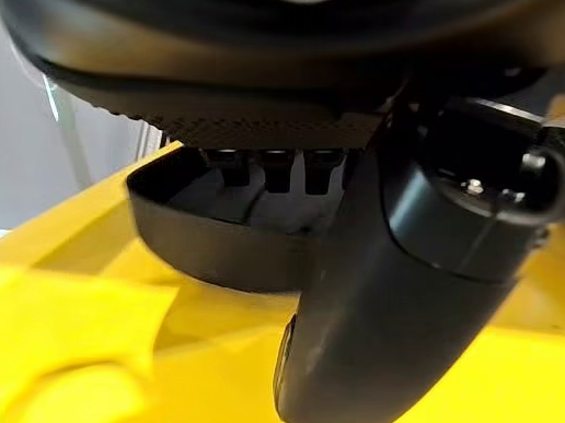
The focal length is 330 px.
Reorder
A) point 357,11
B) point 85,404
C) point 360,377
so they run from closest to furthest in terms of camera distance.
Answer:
point 357,11, point 360,377, point 85,404

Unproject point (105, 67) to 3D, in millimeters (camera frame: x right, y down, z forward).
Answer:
(-29, -24, 56)

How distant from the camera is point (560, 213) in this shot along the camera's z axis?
0.151 feet

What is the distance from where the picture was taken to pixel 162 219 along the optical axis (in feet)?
0.476

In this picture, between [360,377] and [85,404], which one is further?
[85,404]

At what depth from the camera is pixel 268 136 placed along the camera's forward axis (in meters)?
0.080

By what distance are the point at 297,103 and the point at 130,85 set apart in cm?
2.9

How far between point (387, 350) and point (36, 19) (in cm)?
7.9

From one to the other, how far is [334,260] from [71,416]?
0.394ft

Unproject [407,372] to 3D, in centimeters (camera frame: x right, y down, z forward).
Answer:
(2.4, 3.1, 6.2)

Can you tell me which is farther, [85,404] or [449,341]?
[85,404]

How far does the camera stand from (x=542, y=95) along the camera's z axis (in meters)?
0.051

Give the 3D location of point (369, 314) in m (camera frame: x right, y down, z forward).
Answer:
(0.016, 0.019, 0.060)

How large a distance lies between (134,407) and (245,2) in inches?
5.22

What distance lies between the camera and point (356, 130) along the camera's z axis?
0.236 feet

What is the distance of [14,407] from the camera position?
126 millimetres

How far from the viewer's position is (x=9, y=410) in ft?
0.411

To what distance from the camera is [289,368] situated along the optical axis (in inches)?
3.26

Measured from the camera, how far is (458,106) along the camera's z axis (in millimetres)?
52

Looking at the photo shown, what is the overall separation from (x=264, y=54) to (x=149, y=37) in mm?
17

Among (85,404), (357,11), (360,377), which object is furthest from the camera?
(85,404)

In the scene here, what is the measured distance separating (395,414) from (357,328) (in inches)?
1.08
